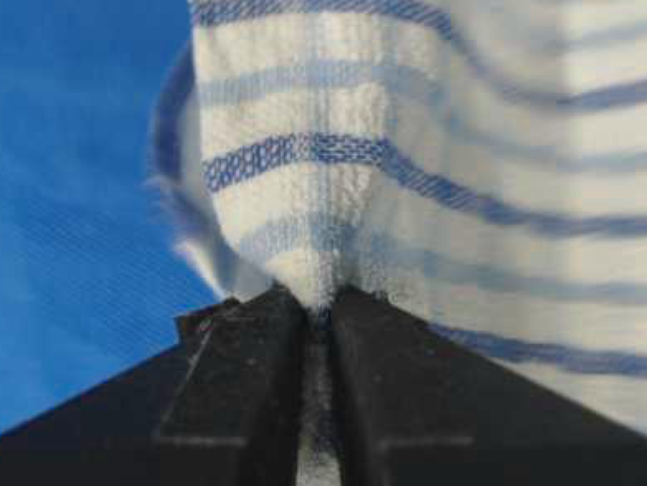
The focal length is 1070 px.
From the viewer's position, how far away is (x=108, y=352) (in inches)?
9.68

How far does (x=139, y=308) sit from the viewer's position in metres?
0.246

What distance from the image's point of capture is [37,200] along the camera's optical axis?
0.247 meters

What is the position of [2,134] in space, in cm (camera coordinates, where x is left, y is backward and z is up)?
(7.4, -24.7, 2.5)

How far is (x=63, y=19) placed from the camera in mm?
245

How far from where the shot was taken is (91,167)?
24.6cm

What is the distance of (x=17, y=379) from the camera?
0.811 feet

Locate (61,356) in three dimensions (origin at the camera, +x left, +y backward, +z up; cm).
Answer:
(6.0, -24.7, -2.6)

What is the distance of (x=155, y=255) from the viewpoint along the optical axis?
0.245 metres

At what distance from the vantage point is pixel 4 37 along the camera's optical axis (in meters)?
0.246

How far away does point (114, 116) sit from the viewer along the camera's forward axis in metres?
0.245
